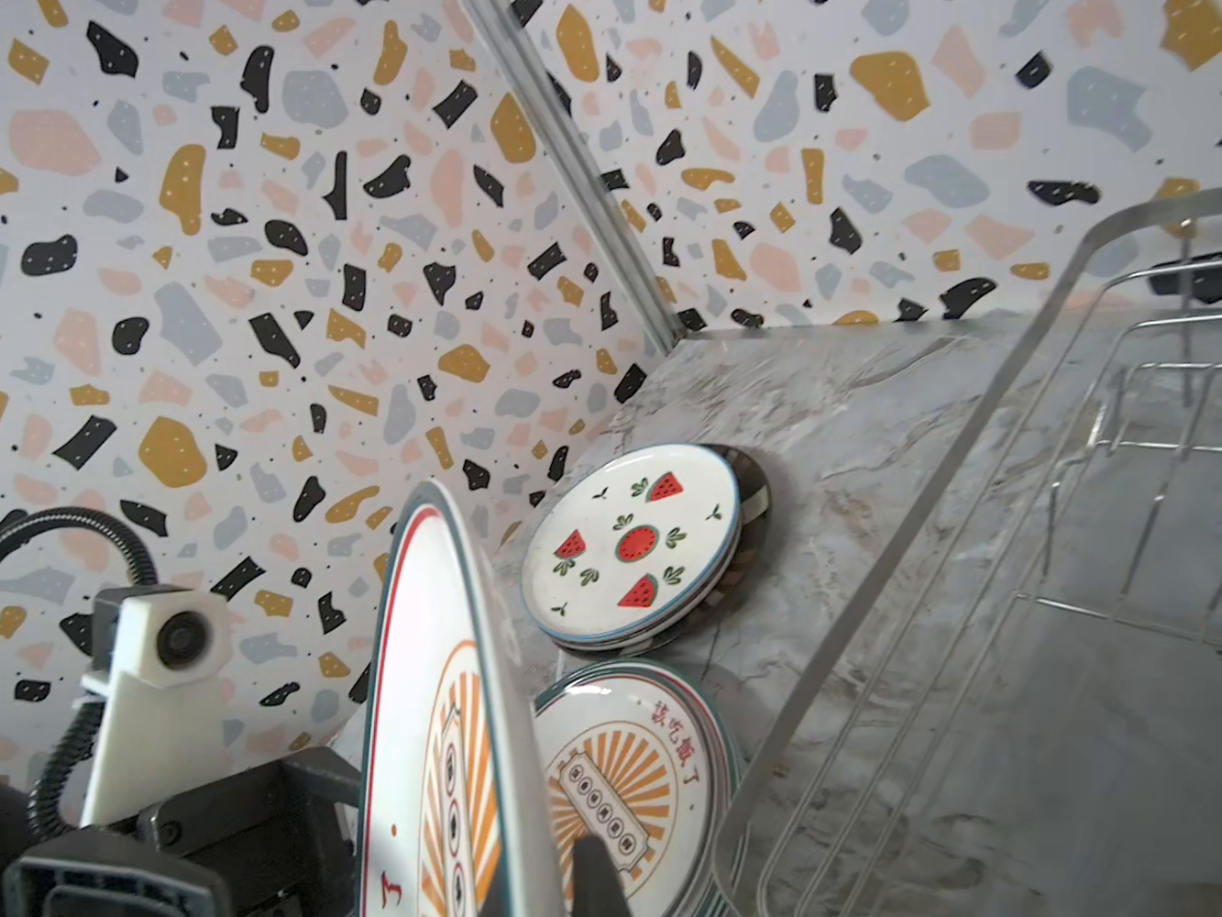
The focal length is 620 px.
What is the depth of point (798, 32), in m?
0.482
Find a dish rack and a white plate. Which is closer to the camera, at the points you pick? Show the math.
Dish rack: at (1090, 803), depth: about 27.1 cm
White plate: at (632, 543), depth: about 53.1 cm
Comparison: 27.1 < 53.1
Closer to the camera: dish rack
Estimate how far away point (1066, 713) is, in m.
0.298
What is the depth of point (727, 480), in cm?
50.3
